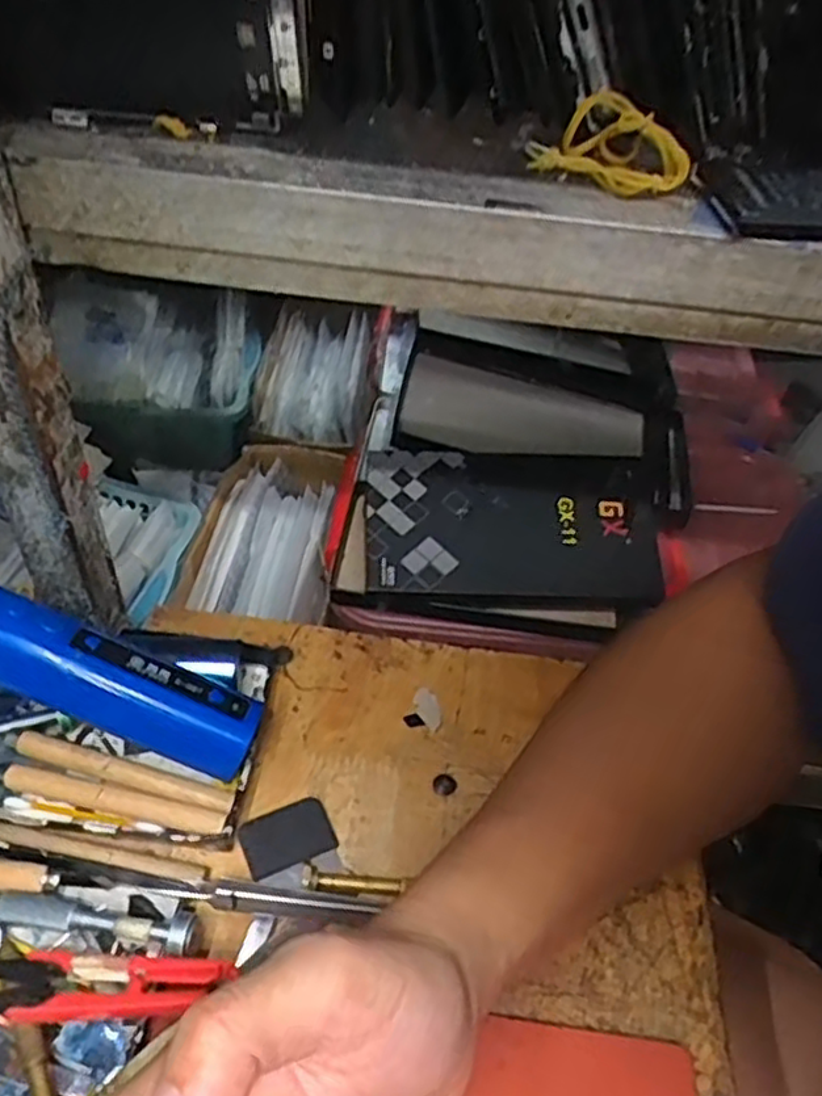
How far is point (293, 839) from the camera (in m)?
0.358
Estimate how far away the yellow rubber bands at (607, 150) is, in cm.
27.6
